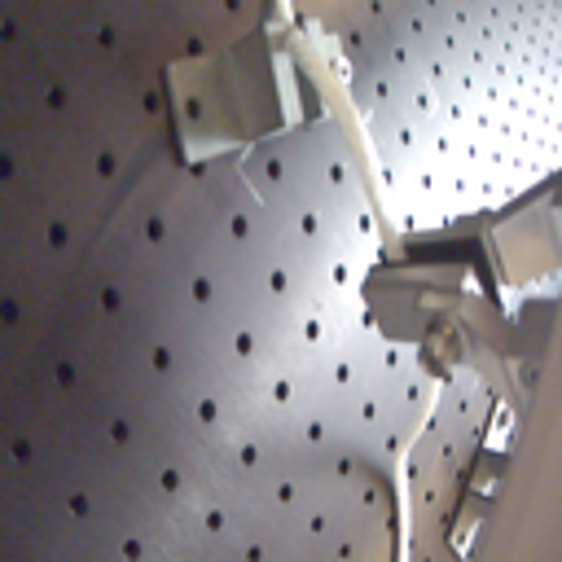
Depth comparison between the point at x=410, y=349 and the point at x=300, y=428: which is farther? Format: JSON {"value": "point at x=410, y=349"}
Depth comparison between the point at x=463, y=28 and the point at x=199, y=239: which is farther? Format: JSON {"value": "point at x=463, y=28"}
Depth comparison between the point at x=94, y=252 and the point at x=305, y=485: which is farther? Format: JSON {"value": "point at x=305, y=485"}
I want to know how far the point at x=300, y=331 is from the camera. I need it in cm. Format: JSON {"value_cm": 19.8}
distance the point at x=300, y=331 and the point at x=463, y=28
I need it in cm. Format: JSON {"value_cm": 19.9}
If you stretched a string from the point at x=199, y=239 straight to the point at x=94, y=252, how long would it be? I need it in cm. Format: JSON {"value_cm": 4.0}
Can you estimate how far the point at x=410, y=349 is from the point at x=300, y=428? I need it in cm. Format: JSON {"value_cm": 7.8}
